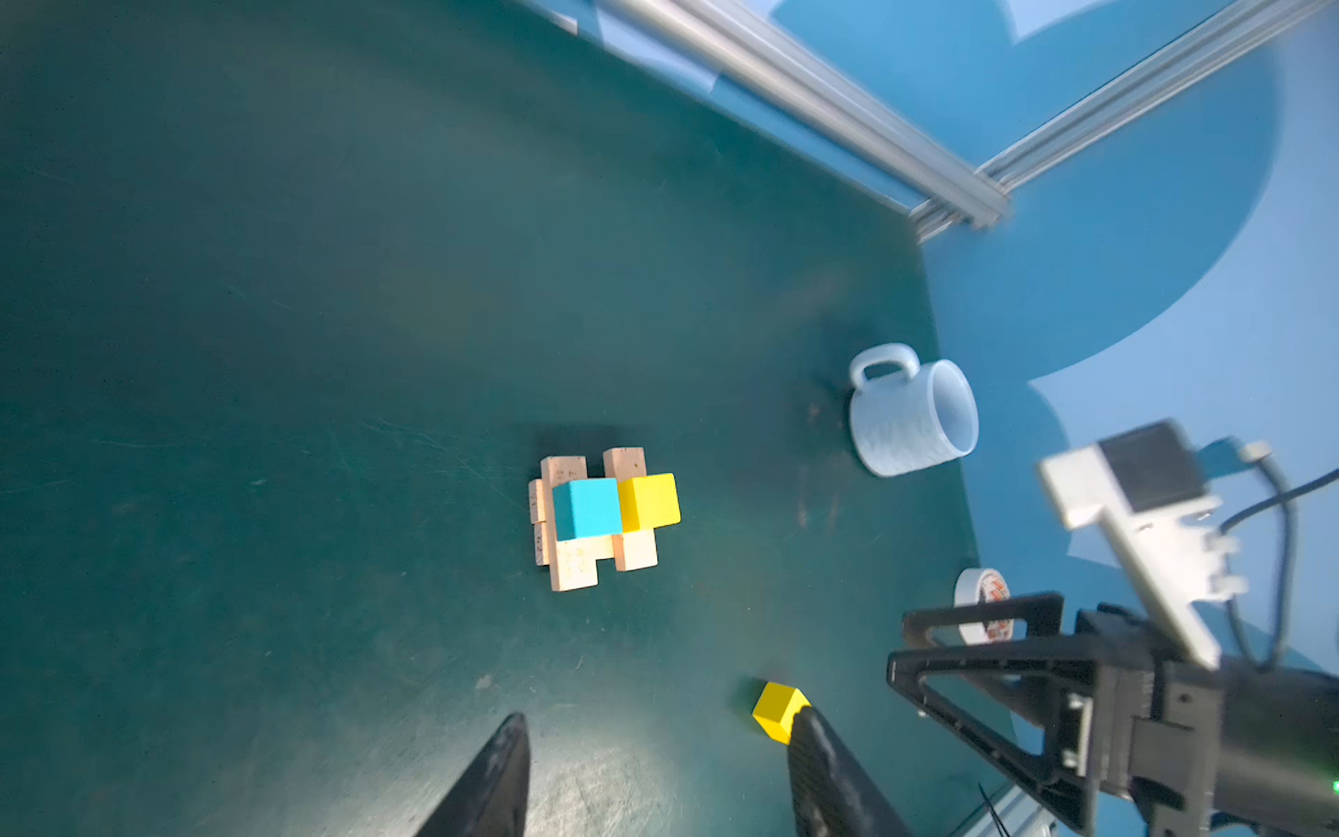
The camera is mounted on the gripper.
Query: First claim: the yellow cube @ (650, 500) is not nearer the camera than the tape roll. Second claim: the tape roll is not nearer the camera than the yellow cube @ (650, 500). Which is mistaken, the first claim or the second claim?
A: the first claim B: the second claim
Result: A
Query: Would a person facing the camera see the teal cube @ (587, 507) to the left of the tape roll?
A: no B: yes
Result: A
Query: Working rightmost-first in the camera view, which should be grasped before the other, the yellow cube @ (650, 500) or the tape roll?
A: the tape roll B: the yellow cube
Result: A
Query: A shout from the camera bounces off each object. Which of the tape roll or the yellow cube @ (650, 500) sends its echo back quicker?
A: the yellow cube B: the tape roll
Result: A
